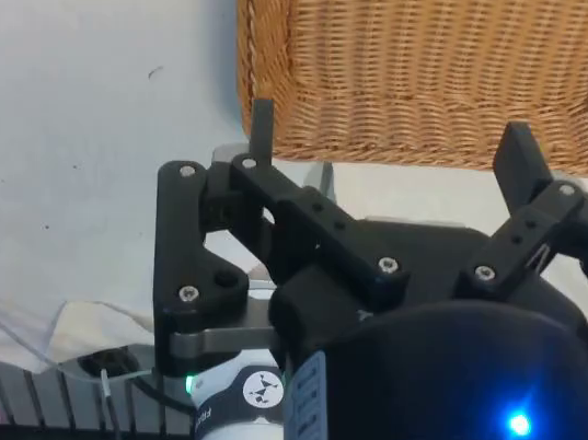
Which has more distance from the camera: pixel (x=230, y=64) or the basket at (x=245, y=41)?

pixel (x=230, y=64)

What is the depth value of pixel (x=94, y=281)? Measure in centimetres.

70 cm

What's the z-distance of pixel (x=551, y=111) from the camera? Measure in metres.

0.53 m

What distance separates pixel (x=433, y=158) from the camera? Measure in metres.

0.51 m

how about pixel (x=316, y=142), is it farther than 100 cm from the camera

no

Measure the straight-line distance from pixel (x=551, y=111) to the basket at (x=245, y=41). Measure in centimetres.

25 cm

